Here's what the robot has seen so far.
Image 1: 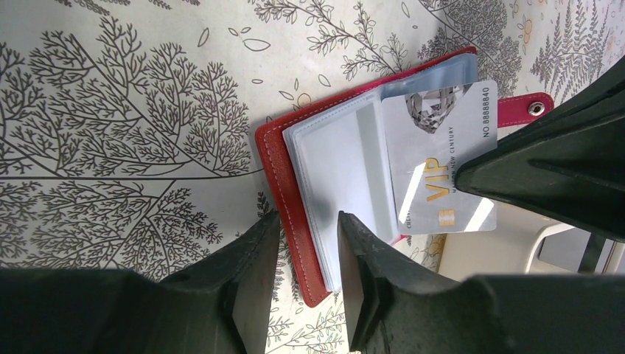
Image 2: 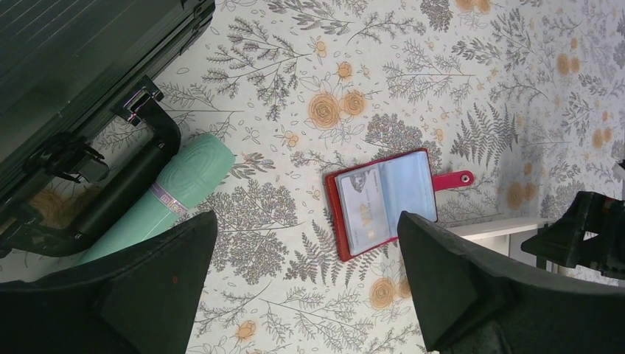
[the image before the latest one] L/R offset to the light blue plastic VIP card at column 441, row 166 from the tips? Estimate: 0.07m to the right.
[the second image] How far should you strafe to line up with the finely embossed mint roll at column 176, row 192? 0.11m to the left, more or less.
